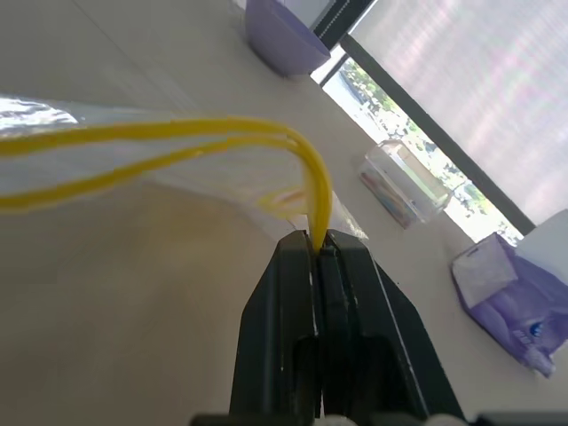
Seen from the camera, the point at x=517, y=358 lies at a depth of 346 mm.
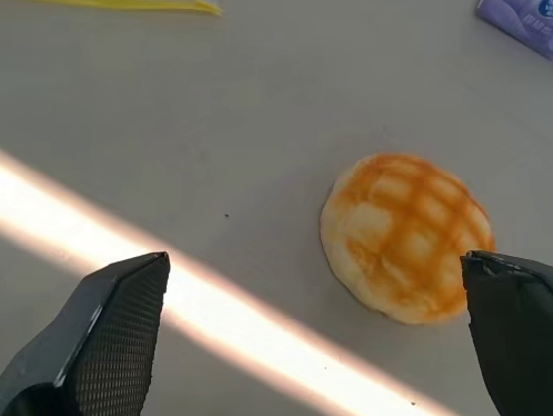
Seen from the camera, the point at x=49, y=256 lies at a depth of 166 mm.
